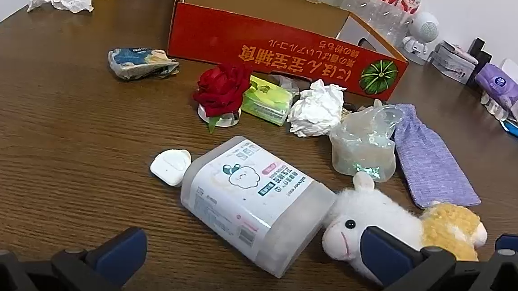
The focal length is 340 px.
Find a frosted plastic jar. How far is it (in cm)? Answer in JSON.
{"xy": [256, 201], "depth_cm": 18.9}
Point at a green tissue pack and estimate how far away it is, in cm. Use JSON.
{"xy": [267, 100], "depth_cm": 32.9}
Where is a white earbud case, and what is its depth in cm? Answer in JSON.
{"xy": [170, 165], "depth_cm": 23.4}
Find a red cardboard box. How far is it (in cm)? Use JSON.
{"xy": [279, 53], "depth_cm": 40.4}
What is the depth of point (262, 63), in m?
0.412
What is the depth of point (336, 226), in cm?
21.2
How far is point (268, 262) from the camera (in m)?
0.185
